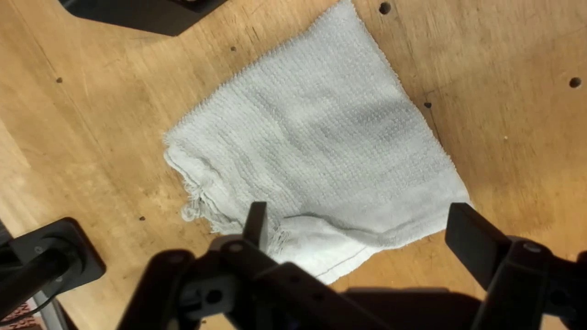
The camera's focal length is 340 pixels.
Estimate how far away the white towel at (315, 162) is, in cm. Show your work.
Physical span ≈ 21.4 cm
Opposite edges: (212, 227), (411, 102)
Span in pixels = √((411 − 212)² + (227 − 102)²) = 235 px
Depth = focal length × physical span / span in pixels = 340 × 21.4 / 235 = 31.0 cm
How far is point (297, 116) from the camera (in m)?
0.296
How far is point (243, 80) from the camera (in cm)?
28.2
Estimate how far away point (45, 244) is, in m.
0.357
